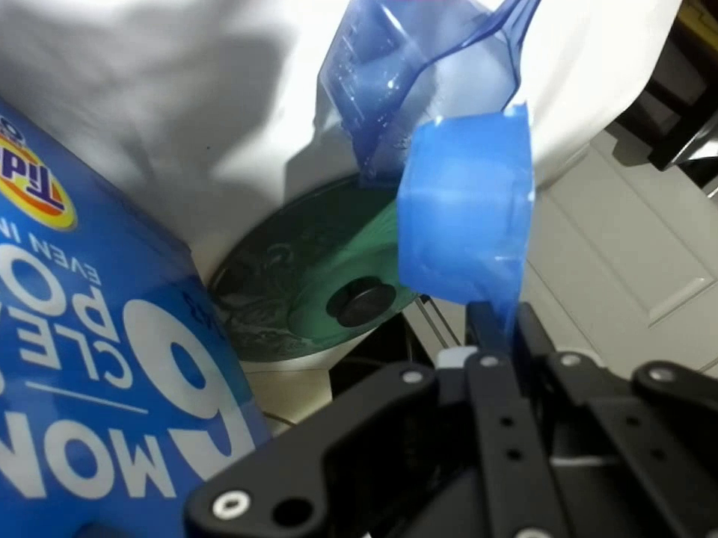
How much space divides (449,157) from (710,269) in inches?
56.01

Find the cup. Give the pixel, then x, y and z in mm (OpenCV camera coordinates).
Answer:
(429, 67), at (29, -82, 223)

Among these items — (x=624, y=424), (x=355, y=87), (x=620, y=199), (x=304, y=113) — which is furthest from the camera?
(x=620, y=199)

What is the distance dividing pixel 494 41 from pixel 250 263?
8.44 inches

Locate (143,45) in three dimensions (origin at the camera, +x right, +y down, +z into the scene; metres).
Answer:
(-0.086, -0.091, 0.230)

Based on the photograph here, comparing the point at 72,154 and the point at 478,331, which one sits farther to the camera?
the point at 72,154

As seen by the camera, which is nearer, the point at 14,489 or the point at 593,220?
the point at 14,489

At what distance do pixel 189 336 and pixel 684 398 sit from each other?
19.6 centimetres

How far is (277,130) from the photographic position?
0.987ft

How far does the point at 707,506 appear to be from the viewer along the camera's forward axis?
7.1 centimetres

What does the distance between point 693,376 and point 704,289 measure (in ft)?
4.730

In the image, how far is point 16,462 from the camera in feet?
0.370

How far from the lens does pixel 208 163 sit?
0.974 feet

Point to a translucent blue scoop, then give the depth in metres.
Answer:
(466,209), 0.157 metres

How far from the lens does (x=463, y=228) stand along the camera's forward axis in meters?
0.159

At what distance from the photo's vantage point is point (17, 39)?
208mm

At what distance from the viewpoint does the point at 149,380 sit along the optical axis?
0.605ft

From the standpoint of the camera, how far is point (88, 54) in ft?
0.734

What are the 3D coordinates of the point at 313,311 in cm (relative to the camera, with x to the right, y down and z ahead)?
(-3.5, 3.3, 43.3)
